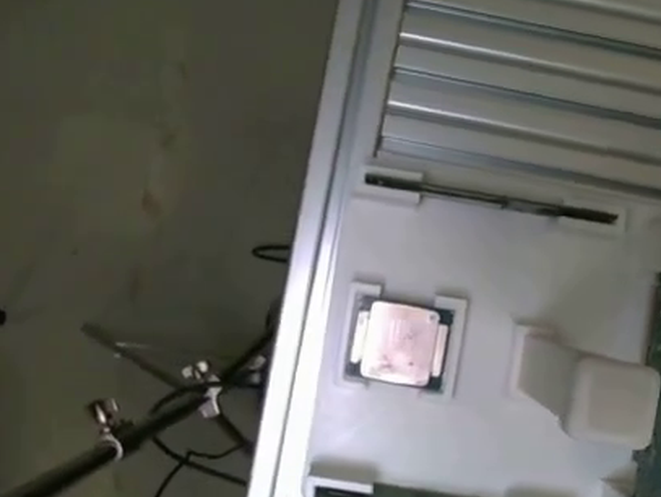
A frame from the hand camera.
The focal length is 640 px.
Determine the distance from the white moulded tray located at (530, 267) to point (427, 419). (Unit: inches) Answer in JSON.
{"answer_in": 4}
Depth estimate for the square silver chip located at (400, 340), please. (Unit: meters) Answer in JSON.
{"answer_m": 0.34}
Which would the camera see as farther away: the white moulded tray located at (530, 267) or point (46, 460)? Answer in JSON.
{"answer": "point (46, 460)"}
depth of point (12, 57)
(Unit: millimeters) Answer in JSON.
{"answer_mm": 1340}
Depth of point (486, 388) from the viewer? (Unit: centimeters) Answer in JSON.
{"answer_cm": 34}
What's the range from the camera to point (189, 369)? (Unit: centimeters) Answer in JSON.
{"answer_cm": 85}
